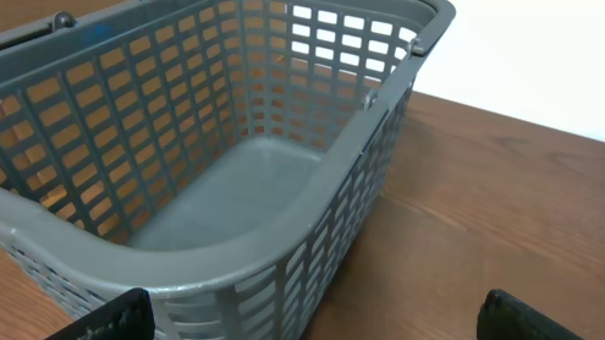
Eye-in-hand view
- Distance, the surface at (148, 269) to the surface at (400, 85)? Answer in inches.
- 7.9 in
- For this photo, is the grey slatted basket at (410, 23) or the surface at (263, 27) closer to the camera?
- the grey slatted basket at (410, 23)
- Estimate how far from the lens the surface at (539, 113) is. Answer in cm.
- 71.9 cm
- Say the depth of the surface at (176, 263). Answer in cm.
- 15.1 cm
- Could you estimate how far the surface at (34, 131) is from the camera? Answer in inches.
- 13.1 in
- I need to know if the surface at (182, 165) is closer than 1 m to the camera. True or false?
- true
